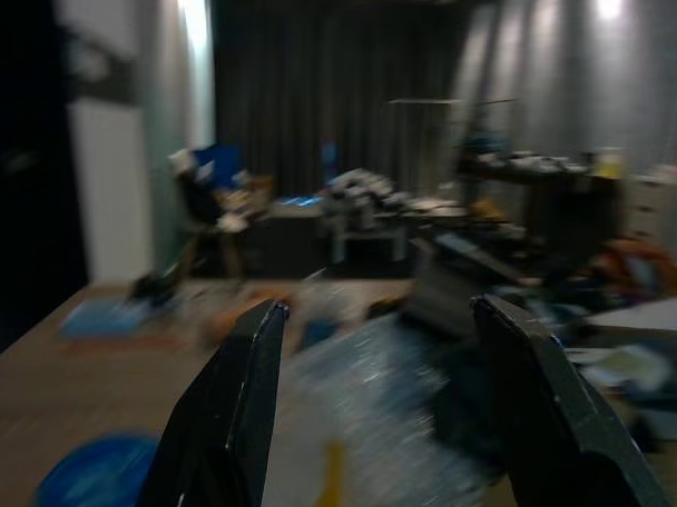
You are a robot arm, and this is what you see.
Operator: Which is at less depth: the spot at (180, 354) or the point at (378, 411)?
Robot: The nearer to the camera, of the spot at (180, 354) and the point at (378, 411), is the point at (378, 411).
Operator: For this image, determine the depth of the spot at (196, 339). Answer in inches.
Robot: The z-distance from the camera to the spot at (196, 339) is 21.4 in.
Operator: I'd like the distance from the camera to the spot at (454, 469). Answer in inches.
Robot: From the viewpoint of this photo, the spot at (454, 469) is 12.0 in away.
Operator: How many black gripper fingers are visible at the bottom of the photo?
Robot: There are two black gripper fingers.
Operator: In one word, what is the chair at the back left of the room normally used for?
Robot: Sitting
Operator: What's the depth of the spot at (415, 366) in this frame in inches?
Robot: Along the camera's viewing axis, the spot at (415, 366) is 14.7 in out.
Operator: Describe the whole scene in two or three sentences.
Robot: This is a dim, blurry view of a cluttered room with many items scattered over the floor and furniture. Crinkled clear plastic lies in the middle of the floor, and a round blue object sits at the lower left. Dark curtains hang across the back of the room.
